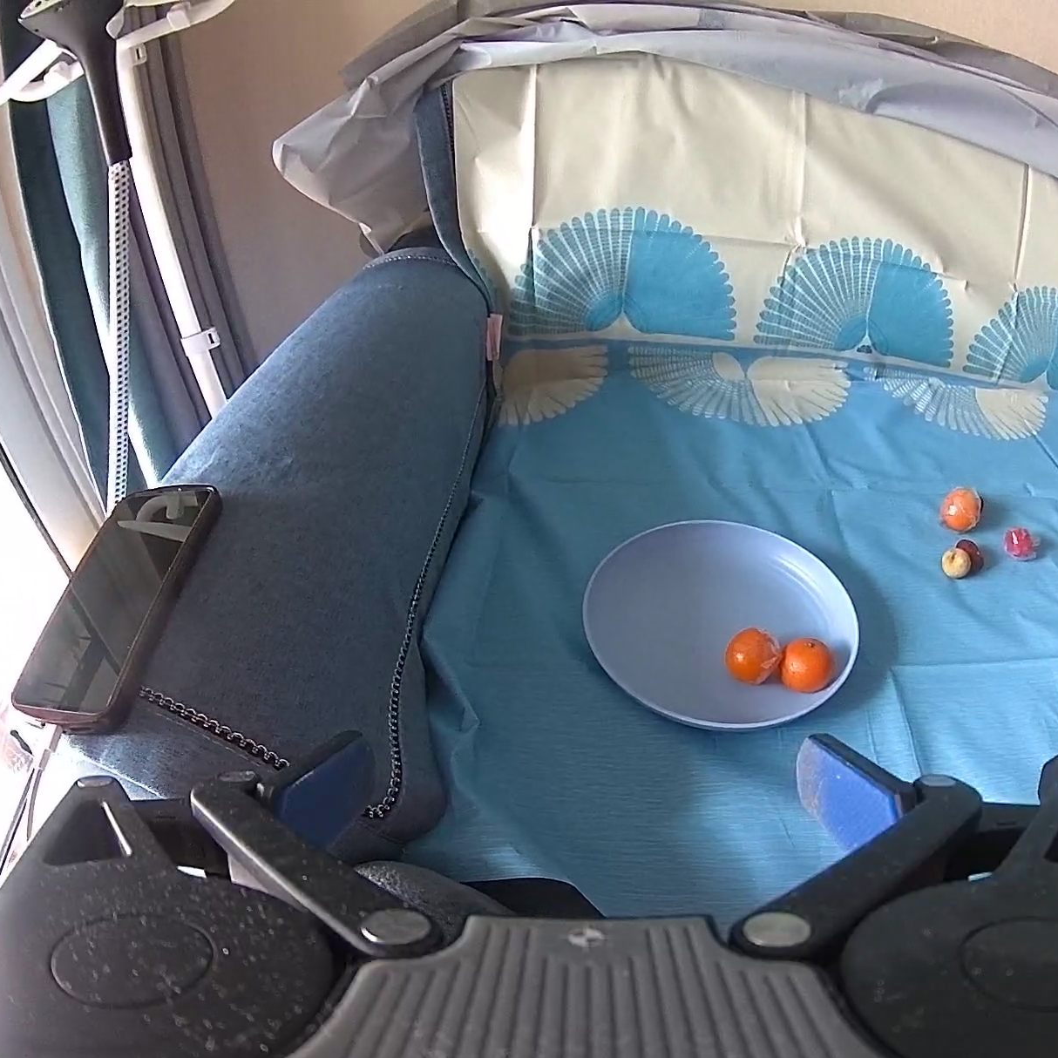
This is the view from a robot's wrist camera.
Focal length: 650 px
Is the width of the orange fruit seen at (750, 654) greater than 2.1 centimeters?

Yep.

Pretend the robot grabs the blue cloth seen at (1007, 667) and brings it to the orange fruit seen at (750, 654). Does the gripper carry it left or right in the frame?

Left.

